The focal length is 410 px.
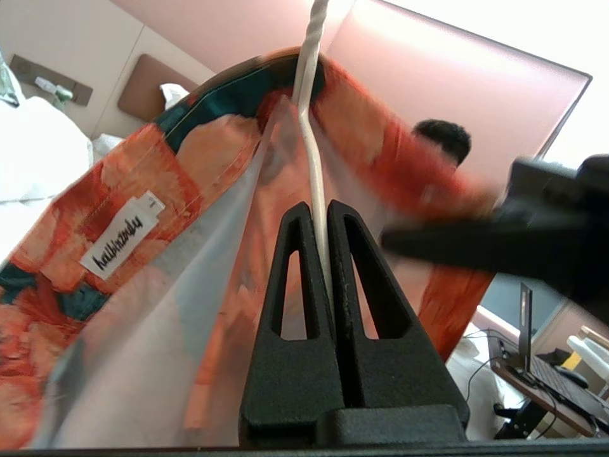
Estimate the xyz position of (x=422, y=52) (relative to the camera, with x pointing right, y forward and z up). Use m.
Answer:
(0.675, 2.385, 1.010)

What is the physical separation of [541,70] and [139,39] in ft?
6.705

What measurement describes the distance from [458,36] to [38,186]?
226.5cm

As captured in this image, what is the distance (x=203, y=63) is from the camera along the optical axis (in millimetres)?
2122

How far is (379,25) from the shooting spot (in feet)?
8.074

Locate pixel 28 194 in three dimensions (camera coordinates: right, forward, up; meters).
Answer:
(-0.593, 0.841, 0.073)

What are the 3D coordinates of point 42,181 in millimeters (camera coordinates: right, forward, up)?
(-583, 874, 104)

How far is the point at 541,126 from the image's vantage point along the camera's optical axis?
224.0 centimetres

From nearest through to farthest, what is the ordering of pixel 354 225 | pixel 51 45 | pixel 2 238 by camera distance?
1. pixel 354 225
2. pixel 2 238
3. pixel 51 45

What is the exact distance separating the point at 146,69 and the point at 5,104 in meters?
1.249

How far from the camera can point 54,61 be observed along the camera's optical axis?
166.2 cm

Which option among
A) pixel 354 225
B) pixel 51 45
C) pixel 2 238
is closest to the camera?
pixel 354 225

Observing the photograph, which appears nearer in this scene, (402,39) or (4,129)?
(4,129)

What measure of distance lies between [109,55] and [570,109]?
2.300 m

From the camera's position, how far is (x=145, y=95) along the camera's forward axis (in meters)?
2.012

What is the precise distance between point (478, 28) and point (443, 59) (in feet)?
0.747

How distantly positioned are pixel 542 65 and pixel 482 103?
1.090 ft

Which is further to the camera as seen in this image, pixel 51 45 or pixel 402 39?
pixel 402 39

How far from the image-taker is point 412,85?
2415 millimetres

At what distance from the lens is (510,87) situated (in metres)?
2.260

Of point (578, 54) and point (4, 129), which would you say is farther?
point (578, 54)

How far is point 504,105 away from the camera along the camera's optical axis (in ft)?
7.476

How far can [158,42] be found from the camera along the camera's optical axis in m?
1.927
